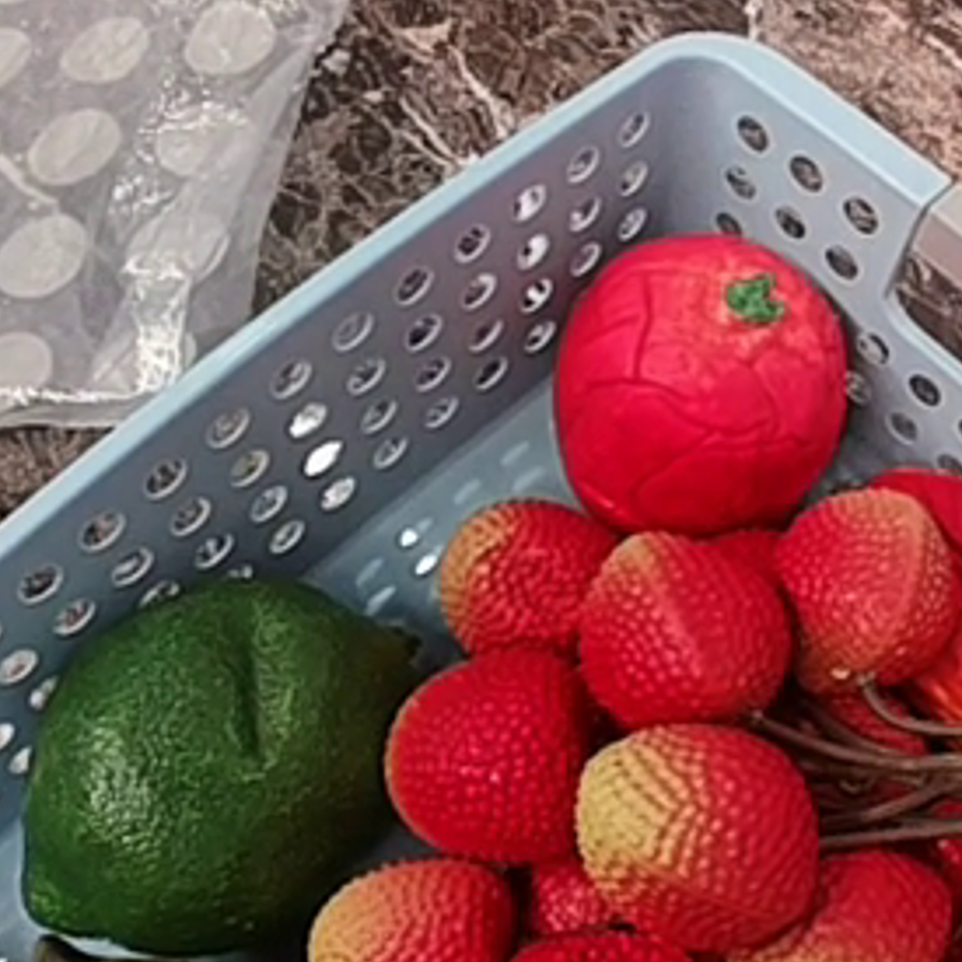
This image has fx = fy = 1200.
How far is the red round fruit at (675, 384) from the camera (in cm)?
24.4
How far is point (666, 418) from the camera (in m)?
0.230
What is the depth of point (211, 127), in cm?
33.4
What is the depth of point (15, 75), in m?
0.346
